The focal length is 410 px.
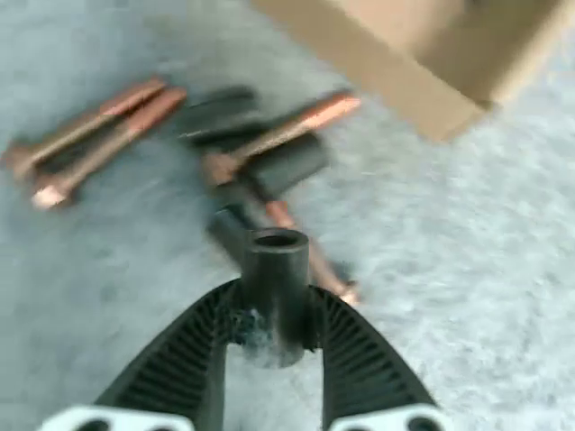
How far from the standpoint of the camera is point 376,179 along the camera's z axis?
0.603ft

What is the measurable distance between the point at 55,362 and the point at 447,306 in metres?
0.176

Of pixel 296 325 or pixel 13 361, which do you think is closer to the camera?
pixel 296 325

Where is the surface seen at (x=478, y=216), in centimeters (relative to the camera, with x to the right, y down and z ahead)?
(8.6, 0.1, 18.3)

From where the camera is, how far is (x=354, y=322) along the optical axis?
0.105 meters

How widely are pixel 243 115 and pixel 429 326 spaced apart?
0.406 ft

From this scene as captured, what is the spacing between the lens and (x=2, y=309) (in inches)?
7.22

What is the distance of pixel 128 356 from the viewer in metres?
0.183

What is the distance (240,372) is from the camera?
0.600ft

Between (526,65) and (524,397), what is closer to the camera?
(526,65)

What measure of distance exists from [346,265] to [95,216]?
11.5cm

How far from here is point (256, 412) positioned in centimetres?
18.2

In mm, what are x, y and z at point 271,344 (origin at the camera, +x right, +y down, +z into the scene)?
(-4, 36, 115)

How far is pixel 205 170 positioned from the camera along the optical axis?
18.4cm

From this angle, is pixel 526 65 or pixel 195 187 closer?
pixel 526 65

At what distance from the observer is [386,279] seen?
7.16 inches

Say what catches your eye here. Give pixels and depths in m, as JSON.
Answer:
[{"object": "copper-coloured bolt", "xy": [280, 134], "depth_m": 0.176}, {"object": "black tubular sleeve", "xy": [274, 261], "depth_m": 0.110}]

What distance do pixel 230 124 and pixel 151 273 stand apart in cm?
7.5
